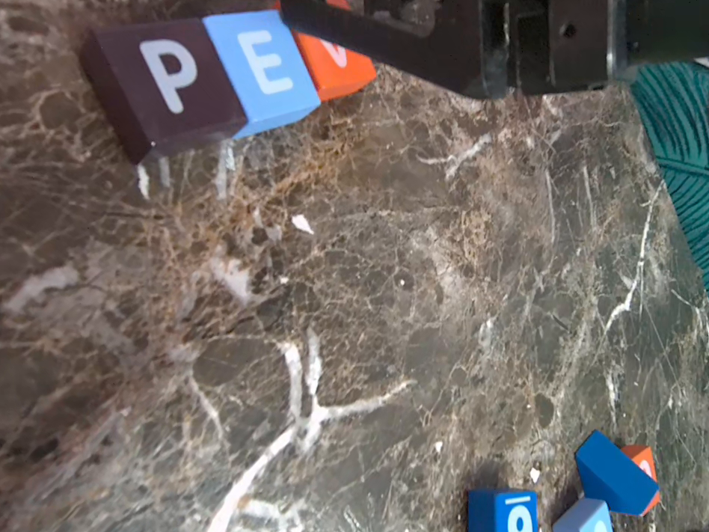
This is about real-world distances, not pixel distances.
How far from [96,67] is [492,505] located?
0.184m

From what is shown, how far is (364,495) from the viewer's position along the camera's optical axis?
16.9 cm

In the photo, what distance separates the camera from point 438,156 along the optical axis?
22.7 centimetres

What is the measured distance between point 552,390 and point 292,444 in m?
0.153

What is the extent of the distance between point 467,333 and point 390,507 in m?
0.076

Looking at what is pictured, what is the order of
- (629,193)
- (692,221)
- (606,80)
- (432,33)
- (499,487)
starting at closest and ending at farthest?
(606,80), (432,33), (499,487), (629,193), (692,221)

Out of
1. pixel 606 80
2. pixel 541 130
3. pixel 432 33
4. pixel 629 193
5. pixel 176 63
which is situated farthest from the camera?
pixel 629 193

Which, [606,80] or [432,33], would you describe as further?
[432,33]

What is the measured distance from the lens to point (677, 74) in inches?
16.31

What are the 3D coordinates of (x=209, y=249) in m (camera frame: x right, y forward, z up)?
(-0.041, 0.154, 0.004)

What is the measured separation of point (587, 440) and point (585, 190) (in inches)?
5.84

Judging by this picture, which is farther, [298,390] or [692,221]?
[692,221]

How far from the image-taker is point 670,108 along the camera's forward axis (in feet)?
1.415

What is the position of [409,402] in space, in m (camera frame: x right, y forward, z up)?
(0.022, 0.189, -0.048)

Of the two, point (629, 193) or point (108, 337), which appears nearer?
point (108, 337)

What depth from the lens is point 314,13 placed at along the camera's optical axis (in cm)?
14.5

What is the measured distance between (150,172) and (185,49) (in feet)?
0.107

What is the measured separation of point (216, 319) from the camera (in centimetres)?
15.1

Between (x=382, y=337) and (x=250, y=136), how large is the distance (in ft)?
0.259

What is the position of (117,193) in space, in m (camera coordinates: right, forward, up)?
(-0.060, 0.141, 0.018)

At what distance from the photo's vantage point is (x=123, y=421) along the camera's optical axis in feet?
0.434

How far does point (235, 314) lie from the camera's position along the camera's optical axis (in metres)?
0.154

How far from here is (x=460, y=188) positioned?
0.762ft
